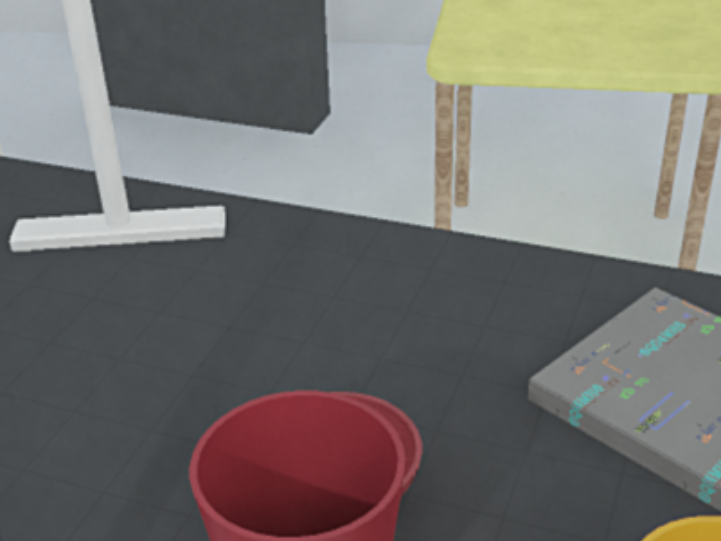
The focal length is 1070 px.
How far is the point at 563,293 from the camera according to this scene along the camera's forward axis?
741 mm

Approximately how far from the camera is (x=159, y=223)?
0.811 metres

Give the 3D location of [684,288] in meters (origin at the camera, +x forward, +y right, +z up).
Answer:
(0.742, 0.224, -0.013)

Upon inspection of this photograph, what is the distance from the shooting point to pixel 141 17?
2361 millimetres

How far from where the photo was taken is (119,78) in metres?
2.473

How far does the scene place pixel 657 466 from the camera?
592 mm

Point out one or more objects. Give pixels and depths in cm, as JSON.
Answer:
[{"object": "cup", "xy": [302, 491], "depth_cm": 51.1}]

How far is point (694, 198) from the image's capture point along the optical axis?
1.586 metres

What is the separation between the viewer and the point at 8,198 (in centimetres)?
87.5

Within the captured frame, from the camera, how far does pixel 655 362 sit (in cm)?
65.1
